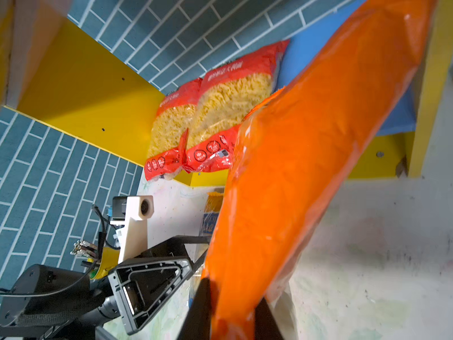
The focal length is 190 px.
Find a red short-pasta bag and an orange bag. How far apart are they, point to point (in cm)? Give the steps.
Red short-pasta bag: pixel (179, 105), depth ~ 40.4 cm
Orange bag: pixel (305, 137), depth ~ 6.9 cm
Offset across the image ~ 17.9 cm
Depth offset = 40.4 - 6.9 = 33.5 cm
Straight-line distance = sqrt(offset across the image**2 + depth offset**2) = sqrt(17.9**2 + 33.5**2) = 38.0 cm
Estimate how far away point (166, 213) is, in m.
0.63
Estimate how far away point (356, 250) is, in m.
0.29
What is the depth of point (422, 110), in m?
0.17
